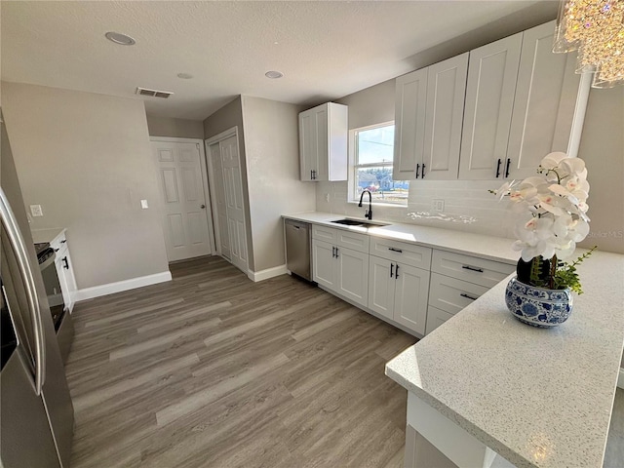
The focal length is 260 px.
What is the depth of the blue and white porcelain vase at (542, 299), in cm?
90.4
